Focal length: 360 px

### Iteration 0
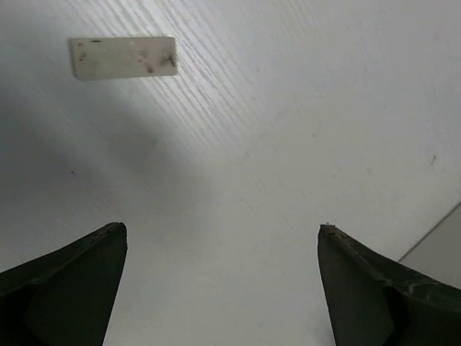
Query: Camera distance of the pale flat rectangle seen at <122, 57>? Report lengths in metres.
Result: The estimated depth of the pale flat rectangle seen at <122, 57> from the camera is 0.204 m.
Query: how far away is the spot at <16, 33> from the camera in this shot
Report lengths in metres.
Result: The spot at <16, 33> sits 0.185 m from the camera.
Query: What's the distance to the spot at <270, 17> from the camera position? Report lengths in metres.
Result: The camera's distance to the spot at <270, 17> comes out to 0.232 m.

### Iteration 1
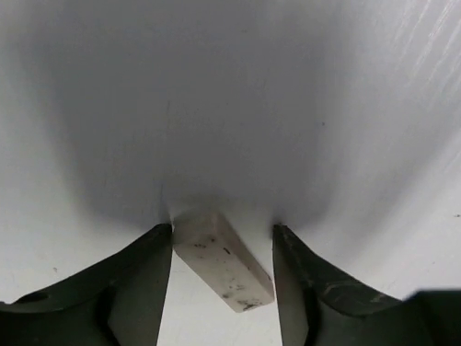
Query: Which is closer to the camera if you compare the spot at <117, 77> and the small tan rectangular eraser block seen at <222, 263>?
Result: Looking at the spot at <117, 77> and the small tan rectangular eraser block seen at <222, 263>, what sits nearer the lens is the spot at <117, 77>.
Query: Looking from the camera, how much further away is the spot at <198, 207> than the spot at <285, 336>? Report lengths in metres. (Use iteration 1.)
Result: Subtracting the depth of the spot at <285, 336> from that of the spot at <198, 207> gives 0.034 m.
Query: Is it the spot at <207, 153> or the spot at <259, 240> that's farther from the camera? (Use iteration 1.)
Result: Of the spot at <207, 153> and the spot at <259, 240>, the more remote from the camera is the spot at <259, 240>.
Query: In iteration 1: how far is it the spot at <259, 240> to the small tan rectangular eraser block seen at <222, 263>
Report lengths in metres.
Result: As the crow flies, the spot at <259, 240> to the small tan rectangular eraser block seen at <222, 263> is 0.019 m.
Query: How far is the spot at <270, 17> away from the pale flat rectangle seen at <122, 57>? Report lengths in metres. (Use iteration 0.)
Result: Measured in 3D, the distance from the spot at <270, 17> to the pale flat rectangle seen at <122, 57> is 0.096 m.
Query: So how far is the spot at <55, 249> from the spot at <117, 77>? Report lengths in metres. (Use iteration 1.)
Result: The straight-line distance between the spot at <55, 249> and the spot at <117, 77> is 0.091 m.
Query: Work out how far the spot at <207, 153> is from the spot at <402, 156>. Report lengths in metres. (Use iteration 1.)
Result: The direct distance between the spot at <207, 153> and the spot at <402, 156> works out to 0.068 m.
